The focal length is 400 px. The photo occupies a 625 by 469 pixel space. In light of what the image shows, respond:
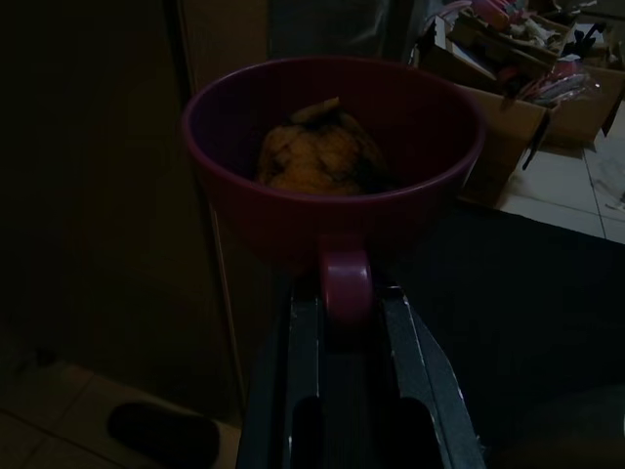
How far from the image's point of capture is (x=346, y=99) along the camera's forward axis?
16.6cm

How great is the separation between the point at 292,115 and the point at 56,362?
97.4cm

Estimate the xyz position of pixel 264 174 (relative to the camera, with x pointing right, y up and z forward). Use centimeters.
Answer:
(-1.9, 2.2, 14.9)

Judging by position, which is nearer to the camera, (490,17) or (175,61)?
(175,61)

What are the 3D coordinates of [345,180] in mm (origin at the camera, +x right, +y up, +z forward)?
(10, 19, 139)

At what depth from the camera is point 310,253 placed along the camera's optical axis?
0.11m

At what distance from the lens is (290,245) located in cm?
10.9

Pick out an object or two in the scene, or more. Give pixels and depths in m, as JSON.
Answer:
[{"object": "brown muffin-like food", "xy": [318, 151], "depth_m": 0.142}]

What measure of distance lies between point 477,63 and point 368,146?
1.11m

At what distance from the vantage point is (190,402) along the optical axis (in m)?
0.80

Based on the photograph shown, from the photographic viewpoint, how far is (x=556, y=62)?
3.435 ft

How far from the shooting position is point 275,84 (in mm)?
159

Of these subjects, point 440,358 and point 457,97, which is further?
point 457,97

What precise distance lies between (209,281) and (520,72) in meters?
1.02

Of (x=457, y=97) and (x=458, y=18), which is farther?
(x=458, y=18)

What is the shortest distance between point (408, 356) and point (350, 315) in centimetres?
1.7

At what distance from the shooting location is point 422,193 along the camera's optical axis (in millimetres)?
94

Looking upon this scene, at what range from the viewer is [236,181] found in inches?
3.70
